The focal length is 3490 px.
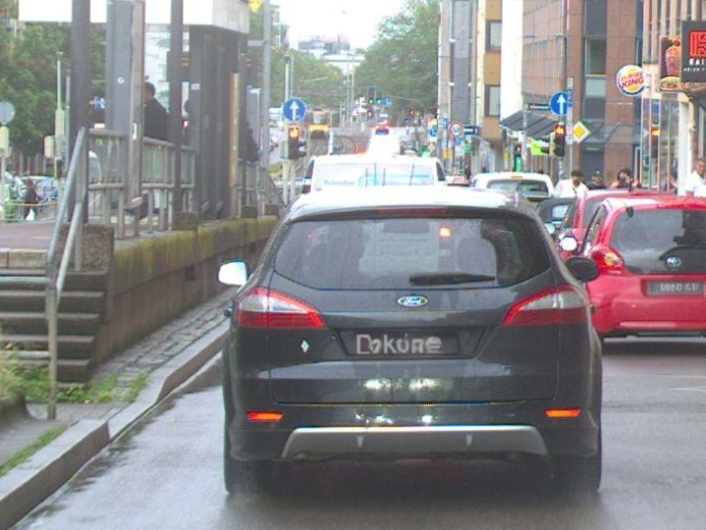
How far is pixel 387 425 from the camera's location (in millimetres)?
15408

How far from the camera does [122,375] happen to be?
24508 mm

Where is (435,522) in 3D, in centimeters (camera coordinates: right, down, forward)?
(37, 113, 1549)

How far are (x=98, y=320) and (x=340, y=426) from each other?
368 inches

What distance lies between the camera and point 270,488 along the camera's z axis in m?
16.0

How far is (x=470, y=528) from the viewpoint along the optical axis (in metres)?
15.4

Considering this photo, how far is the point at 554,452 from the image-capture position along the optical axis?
15553 mm

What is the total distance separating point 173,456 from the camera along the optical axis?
19258 mm

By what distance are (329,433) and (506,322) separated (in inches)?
36.5

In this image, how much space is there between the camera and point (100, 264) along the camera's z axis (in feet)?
82.9

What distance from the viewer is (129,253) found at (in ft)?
84.2

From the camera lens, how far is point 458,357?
15.5 metres

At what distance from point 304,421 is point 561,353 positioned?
1189 millimetres

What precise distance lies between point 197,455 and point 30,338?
142 cm

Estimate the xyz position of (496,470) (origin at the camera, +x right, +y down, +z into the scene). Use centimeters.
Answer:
(66, 95, 1618)

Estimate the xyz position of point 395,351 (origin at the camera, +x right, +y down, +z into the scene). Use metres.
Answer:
(0.19, 0.38, 15.55)
